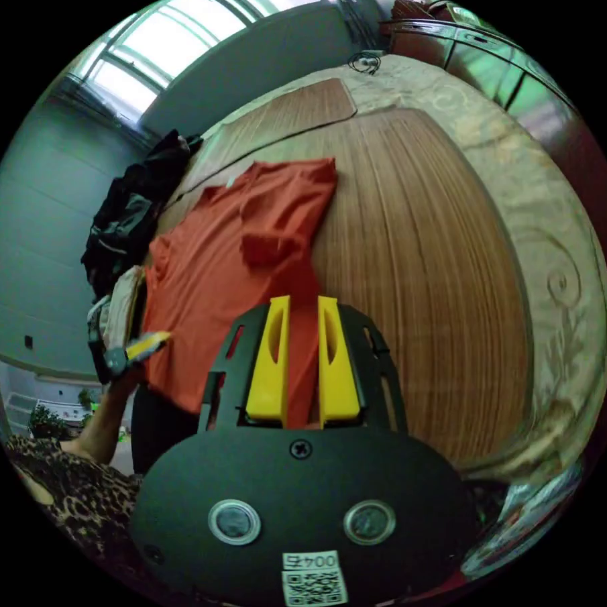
Q1. Can you tell how far the point at (369, 453) is from the camera?
A1. 1.6 inches

Q2. How far apart, point to point, are the point at (471, 351) and the point at (206, 228)?
A2. 23.1 inches

Q3. Depth reading at the point at (471, 351)?
A3. 6.2 inches

Q4. Does the point at (210, 328) appear closer to the camera than the point at (225, 216) in this picture?
A4. yes

